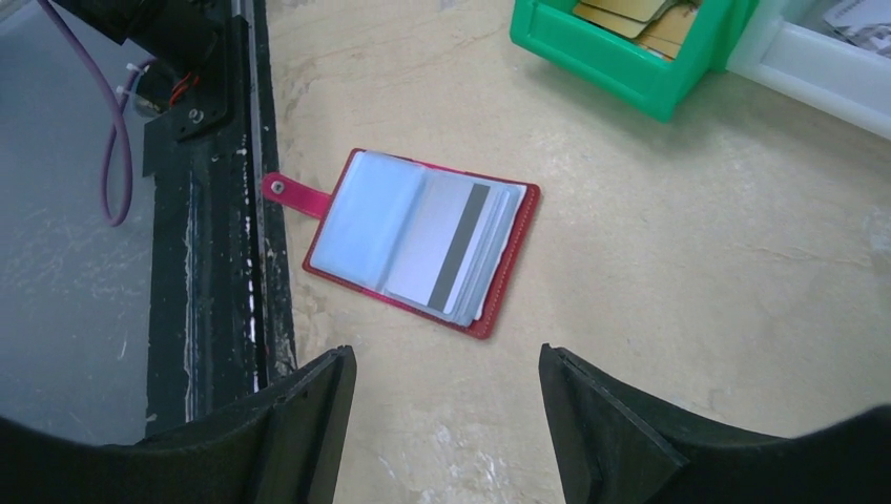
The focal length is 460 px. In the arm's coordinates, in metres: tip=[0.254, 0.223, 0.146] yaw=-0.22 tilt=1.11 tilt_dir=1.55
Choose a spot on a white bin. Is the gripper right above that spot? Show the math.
White bin: pixel (821, 70)
Spot straight below the gripper: (534, 356)
Offset right in the image: about 0.152 m
Offset up in the image: about 0.129 m
Image right, in the arm's axes = (cos(yaw), sin(yaw)) = (cos(-0.22), sin(-0.22)) = (0.976, -0.218)
Image up, in the arm's axes = (-sin(yaw), cos(yaw)) = (0.218, 0.976)
Move = offset right * image right + offset up * image up = 0.152 * (0.976, -0.218) + 0.129 * (0.218, 0.976) = (0.176, 0.093) m
Target = tip + move = (0.254, 0.223) + (0.176, 0.093) = (0.430, 0.316) m
Length of the move = sqrt(0.176^2 + 0.093^2) = 0.199 m
Lined up (within 0.02 m)? 0.199 >= 0.02, so no
